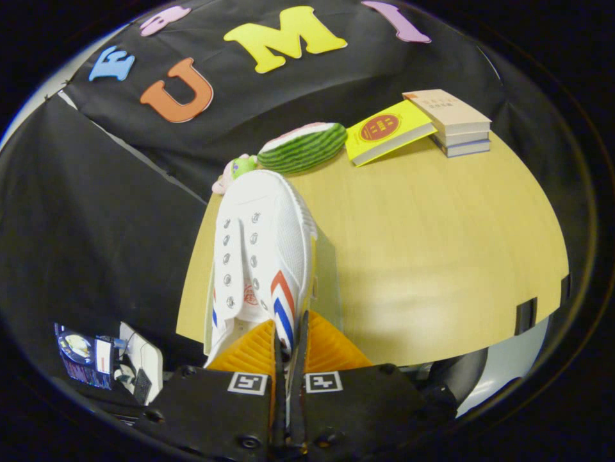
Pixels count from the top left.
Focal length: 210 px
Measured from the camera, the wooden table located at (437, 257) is 34.9 cm away.
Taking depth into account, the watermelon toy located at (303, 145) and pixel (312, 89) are 32.3 cm apart.
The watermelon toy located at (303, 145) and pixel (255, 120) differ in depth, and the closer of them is the watermelon toy located at (303, 145).
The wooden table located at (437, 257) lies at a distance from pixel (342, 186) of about 33.3 cm.
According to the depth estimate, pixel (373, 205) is 48.6 cm from the camera.
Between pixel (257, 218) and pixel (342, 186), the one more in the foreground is pixel (257, 218).
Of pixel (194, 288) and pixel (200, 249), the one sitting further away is pixel (200, 249).
